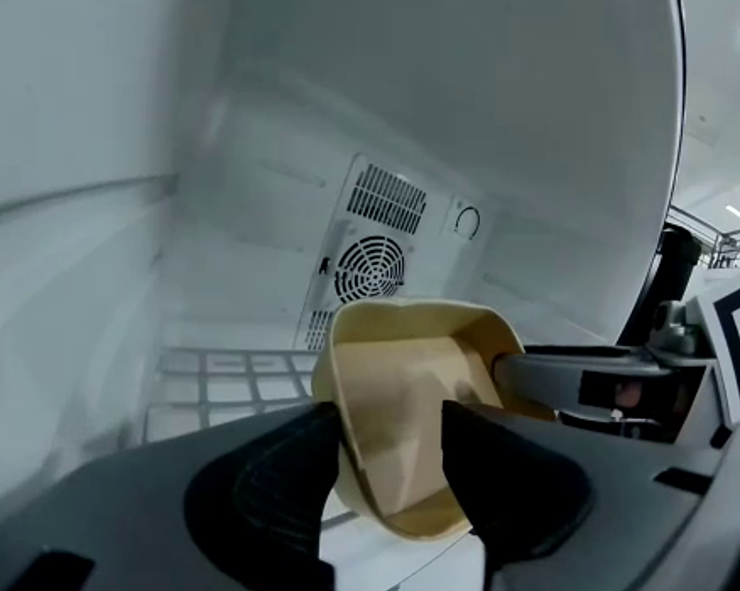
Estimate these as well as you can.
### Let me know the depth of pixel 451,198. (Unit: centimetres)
27.2 centimetres.

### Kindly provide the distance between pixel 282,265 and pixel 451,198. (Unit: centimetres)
19.9 centimetres.

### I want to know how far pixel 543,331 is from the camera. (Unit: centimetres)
26.4 centimetres.

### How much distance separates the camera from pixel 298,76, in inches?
5.7 inches.

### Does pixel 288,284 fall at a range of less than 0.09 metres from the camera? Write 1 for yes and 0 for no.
0

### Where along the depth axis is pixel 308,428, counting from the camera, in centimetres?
7.8 centimetres.

